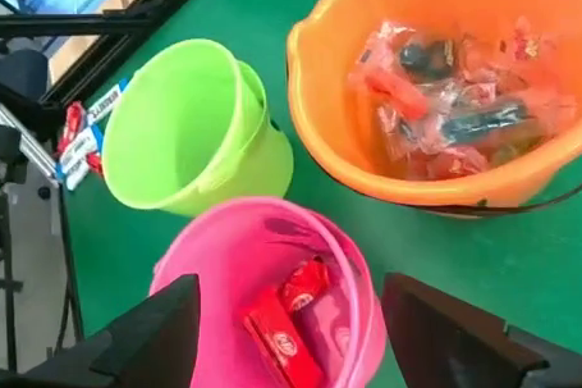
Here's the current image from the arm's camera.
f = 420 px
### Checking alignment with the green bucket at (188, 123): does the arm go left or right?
left

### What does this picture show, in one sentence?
It shows a dark gripper over a pink bucket with red wrapped items in it, next to a green bucket and an orange bucket of wrapped items.

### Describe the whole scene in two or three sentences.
Three colourful buckets, one lime green, one pink and one orange, stand on a green surface. The pink bucket holds a couple of red wrapped items, the orange one holds several items in clear and coloured wrappers, and the green one looks empty. More small red and white packets lie at the left, and dark gripper fingers reach in from the bottom edge.

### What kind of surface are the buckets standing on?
A flat green surface

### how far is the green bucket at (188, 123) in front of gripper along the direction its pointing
about 316 millimeters

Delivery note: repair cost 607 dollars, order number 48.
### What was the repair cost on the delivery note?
The repair cost was 607 dollars.

